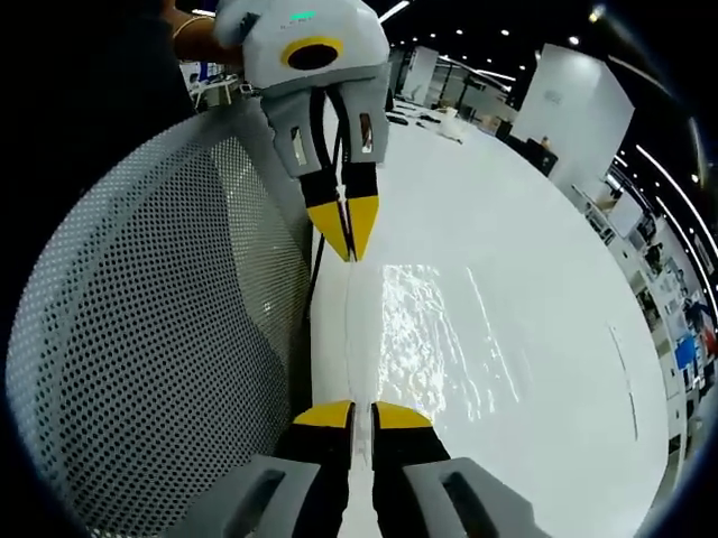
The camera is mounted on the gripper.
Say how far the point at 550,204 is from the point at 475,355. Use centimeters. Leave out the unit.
76.6
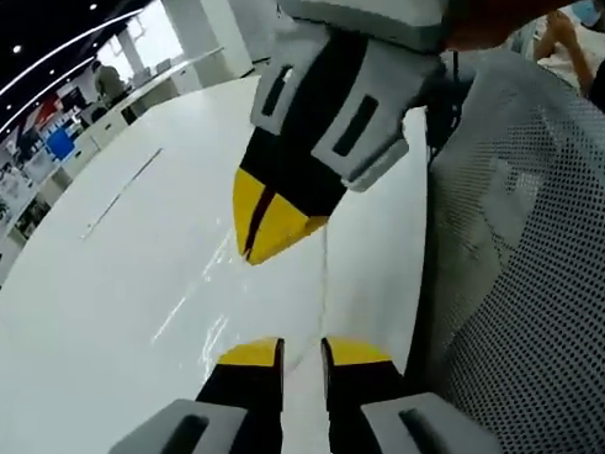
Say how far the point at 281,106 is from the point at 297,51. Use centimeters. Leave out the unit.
3.0
